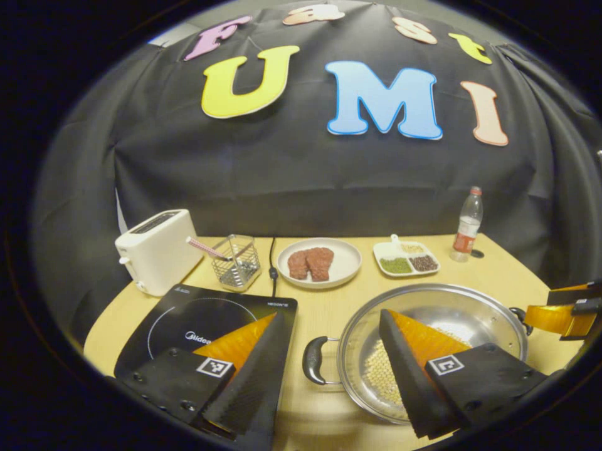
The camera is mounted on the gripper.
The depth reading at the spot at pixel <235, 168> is 0.600 meters.
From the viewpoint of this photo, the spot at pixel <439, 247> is 0.516 meters away.
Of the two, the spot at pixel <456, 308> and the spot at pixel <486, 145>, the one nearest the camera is the spot at pixel <456, 308>.
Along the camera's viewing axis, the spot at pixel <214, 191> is 0.640 meters out.
